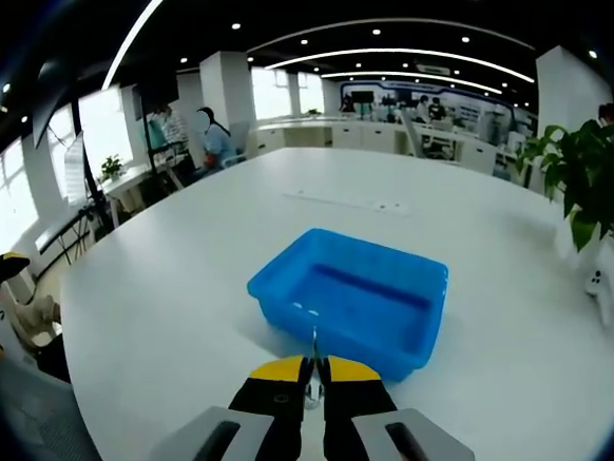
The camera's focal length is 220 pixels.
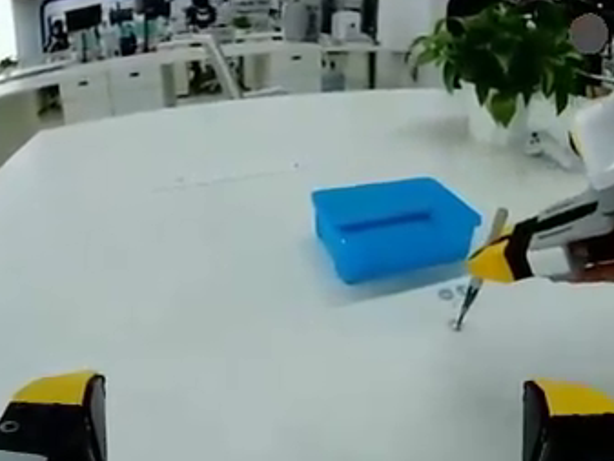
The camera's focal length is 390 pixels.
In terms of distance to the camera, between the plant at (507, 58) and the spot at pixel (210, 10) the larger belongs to the spot at pixel (210, 10).
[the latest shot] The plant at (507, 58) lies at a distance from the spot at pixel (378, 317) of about 53.2 centimetres.
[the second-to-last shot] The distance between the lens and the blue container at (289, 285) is 25.2 centimetres.
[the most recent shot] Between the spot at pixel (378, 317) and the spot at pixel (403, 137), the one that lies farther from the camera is the spot at pixel (403, 137).
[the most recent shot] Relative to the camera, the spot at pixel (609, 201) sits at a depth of 17.8 centimetres.
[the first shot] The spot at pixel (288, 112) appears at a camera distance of 513.4 centimetres.
